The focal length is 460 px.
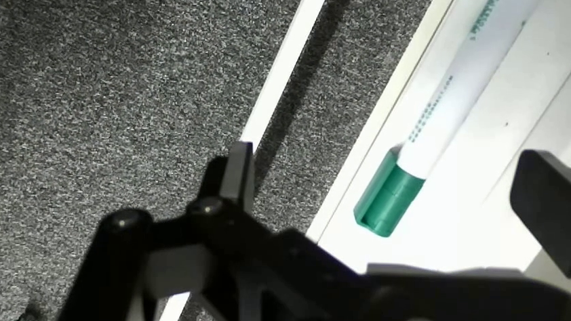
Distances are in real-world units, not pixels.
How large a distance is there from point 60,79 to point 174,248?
0.809 metres

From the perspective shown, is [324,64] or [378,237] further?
[324,64]

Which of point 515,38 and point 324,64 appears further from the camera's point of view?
point 324,64

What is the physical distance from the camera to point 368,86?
0.930 meters

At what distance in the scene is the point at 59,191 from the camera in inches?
35.51

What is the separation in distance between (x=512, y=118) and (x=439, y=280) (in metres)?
0.156

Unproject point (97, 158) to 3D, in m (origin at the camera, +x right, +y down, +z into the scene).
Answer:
(-0.365, -0.003, 0.886)

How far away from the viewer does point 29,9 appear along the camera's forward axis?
2.445 feet

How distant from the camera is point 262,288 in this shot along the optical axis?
0.318 ft

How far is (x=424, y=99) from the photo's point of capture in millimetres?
207

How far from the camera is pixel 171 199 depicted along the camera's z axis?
3.144ft

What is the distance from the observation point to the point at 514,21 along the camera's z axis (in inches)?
7.34

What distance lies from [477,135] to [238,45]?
0.671m

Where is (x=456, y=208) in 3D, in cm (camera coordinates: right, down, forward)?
(8.7, 2.4, 24.2)

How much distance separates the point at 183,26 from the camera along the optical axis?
80.6cm

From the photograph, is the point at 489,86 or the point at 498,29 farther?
the point at 489,86

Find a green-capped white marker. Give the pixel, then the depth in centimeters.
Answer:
(469, 61), 19.4 centimeters

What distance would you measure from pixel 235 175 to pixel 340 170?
878 millimetres
